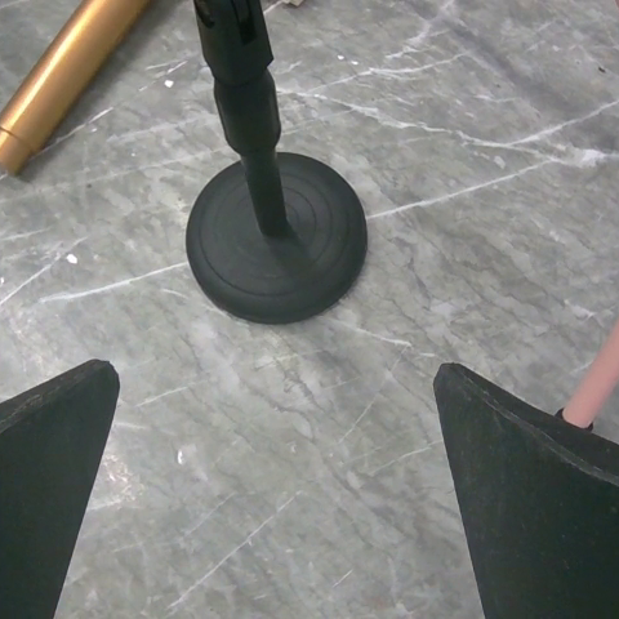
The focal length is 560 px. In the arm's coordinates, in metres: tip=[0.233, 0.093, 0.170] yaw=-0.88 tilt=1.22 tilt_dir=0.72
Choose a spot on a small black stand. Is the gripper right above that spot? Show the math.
Small black stand: at (276, 225)
Spot straight below the gripper: (306, 444)
Error right in the image ≈ -0.015 m
Error up in the image ≈ 0.118 m
Image right, in the arm's axes = (cos(yaw), sin(yaw)) = (cos(-0.88), sin(-0.88)) = (0.637, -0.771)
Image up, in the arm's axes = (-sin(yaw), cos(yaw)) = (0.771, 0.637)
Move = error right · image right + error up · image up = -0.015 · (0.637, -0.771) + 0.118 · (0.771, 0.637) = (0.081, 0.087) m
Goal = tip + move = (0.233, 0.093) + (0.081, 0.087) = (0.314, 0.180) m
Length of the move = √(0.081² + 0.087²) = 0.119 m
Lined up (within 0.02 m)? 0.119 ≥ 0.02, so no
